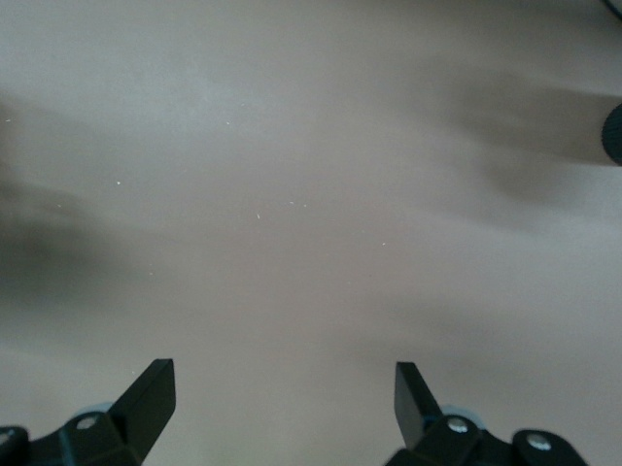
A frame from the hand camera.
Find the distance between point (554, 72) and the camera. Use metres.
0.521 m
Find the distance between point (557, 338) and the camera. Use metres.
0.576 m
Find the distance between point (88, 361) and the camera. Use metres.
0.611 m
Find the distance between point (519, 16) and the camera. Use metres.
0.513 m
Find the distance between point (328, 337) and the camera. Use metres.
0.590 m
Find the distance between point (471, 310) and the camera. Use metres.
0.575 m
